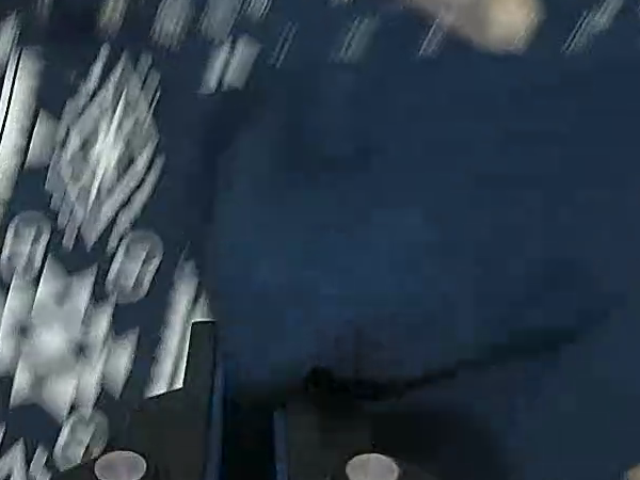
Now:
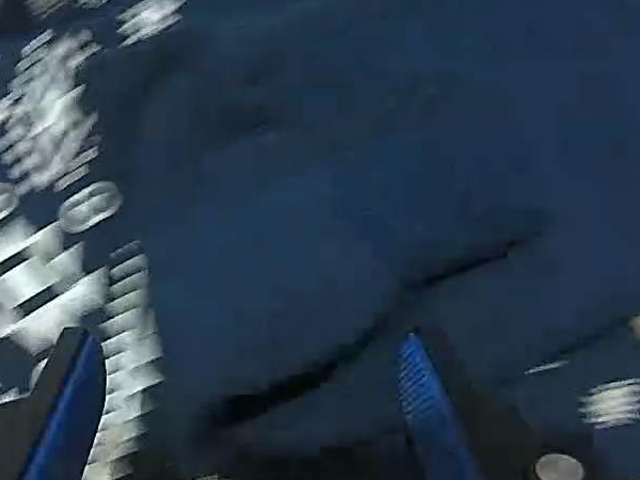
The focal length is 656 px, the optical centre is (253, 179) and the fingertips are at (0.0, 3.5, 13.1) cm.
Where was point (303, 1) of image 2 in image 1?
[402, 95]
